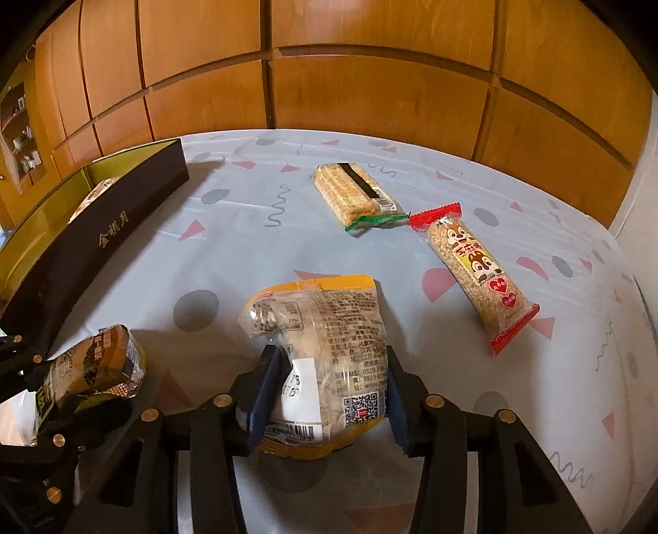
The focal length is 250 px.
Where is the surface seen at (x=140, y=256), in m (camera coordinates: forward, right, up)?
(0.171, -0.158, 0.026)

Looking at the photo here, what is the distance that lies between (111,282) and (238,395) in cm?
16.8

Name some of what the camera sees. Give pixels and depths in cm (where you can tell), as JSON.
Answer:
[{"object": "patterned tablecloth", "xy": [255, 255], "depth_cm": 17.3}, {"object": "red-ended sesame bar", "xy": [472, 270], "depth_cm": 14.1}, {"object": "yellow-edged clear snack bag", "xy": [324, 341]}, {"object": "cracker pack", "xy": [353, 195], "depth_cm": 20.0}, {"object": "gift box", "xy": [90, 238]}]

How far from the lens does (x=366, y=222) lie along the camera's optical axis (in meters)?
0.199

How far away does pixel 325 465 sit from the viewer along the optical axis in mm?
90

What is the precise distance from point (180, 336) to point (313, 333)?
8.7 centimetres

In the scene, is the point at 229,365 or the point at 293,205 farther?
the point at 293,205

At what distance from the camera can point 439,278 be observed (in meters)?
0.163

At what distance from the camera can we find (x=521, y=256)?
18.4 cm

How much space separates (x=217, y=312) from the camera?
0.460ft

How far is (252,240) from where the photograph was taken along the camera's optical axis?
0.183 meters

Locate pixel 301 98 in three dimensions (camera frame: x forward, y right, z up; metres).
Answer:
(0.363, -0.047, 0.339)

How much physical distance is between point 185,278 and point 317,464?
0.142 meters

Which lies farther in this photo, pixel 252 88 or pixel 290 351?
pixel 252 88

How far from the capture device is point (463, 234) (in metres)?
0.157

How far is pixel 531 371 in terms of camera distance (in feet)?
0.374

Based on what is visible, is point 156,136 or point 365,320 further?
point 156,136

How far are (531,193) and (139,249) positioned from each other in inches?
20.42
